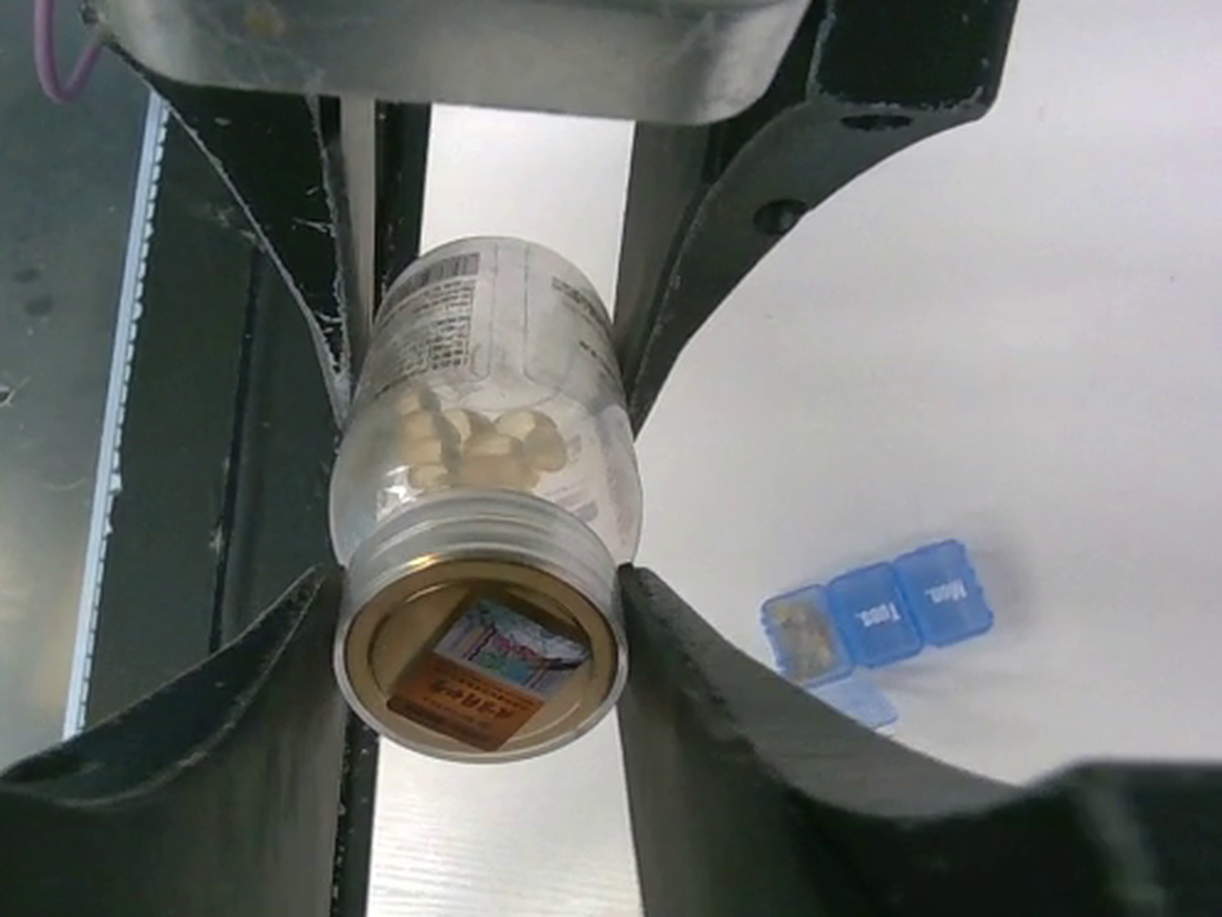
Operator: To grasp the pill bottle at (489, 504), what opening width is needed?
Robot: approximately 5.1 centimetres
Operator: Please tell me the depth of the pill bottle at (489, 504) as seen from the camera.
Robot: approximately 13.1 centimetres
